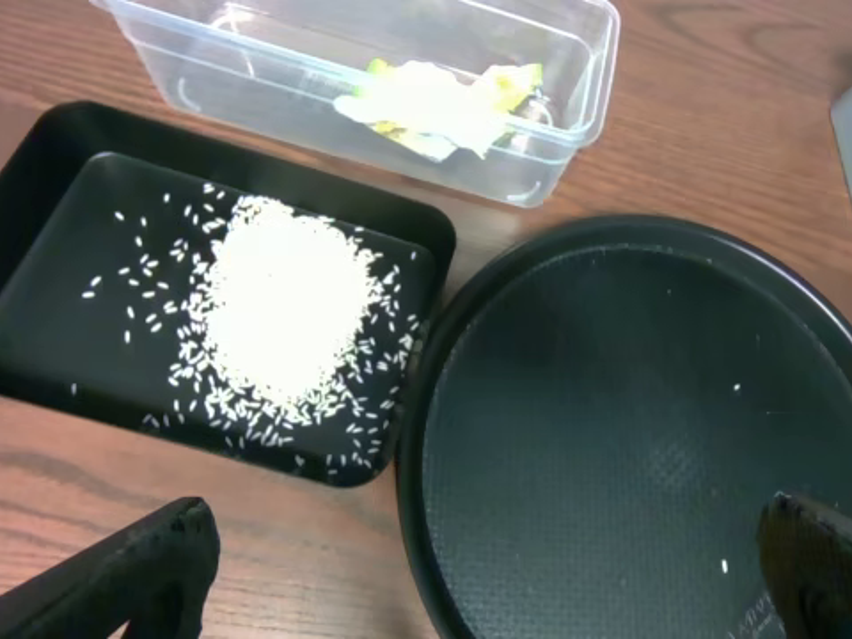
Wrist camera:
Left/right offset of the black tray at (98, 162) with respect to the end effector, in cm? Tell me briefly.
Estimate: 27.3 cm to the left.

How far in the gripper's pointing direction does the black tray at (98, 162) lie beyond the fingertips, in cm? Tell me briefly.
Something like 33.0 cm.

